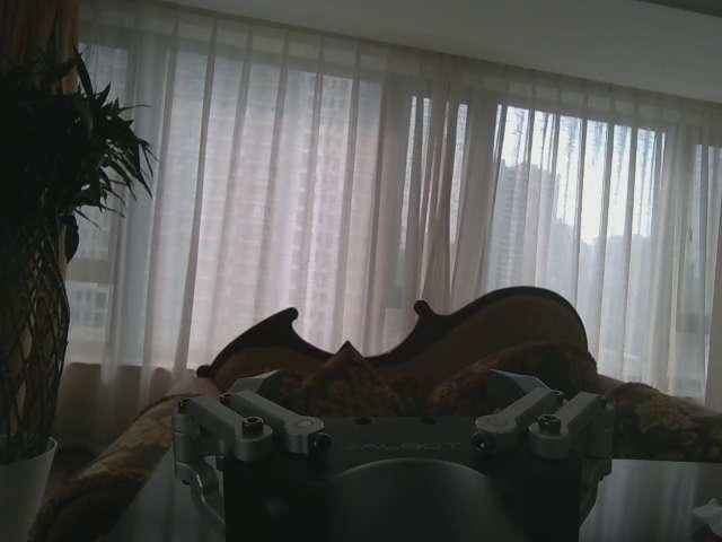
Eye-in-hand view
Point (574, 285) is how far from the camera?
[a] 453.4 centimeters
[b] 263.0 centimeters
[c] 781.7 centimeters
[b]
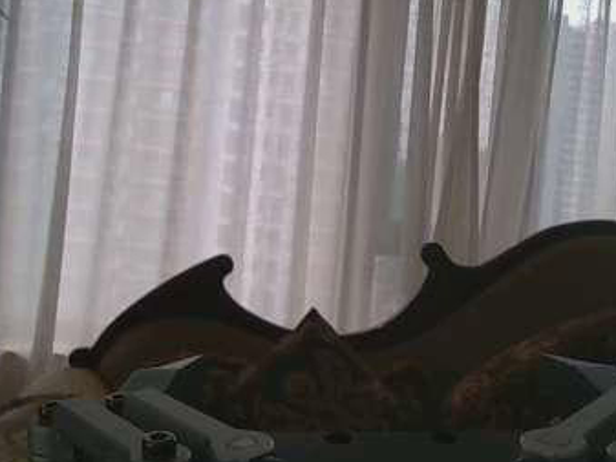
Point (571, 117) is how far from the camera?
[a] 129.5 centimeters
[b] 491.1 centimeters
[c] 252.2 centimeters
[c]
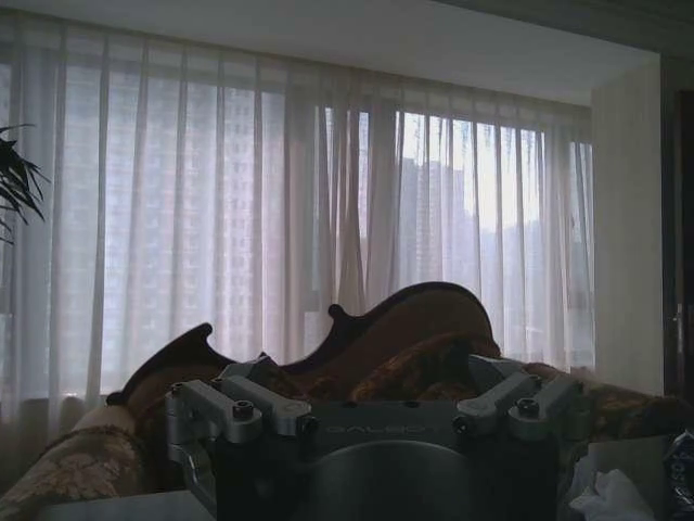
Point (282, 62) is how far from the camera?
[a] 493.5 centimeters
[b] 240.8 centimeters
[b]
